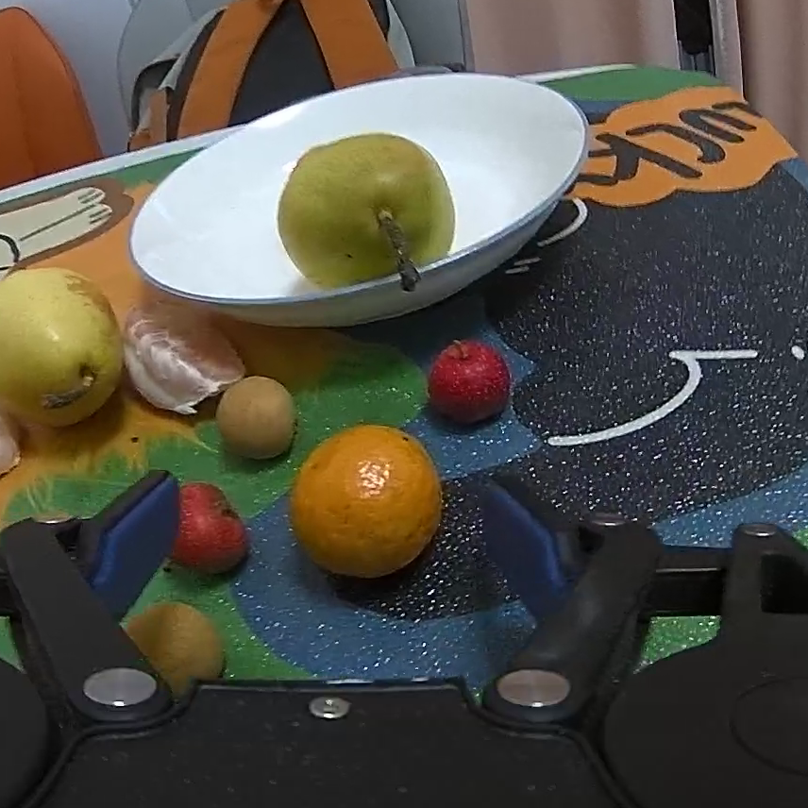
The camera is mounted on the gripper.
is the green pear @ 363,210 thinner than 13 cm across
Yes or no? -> Yes.
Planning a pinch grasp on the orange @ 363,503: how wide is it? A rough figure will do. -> 4 cm.
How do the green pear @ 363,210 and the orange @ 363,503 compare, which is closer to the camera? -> The orange.
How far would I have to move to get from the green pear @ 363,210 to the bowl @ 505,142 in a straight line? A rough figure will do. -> 14 cm.
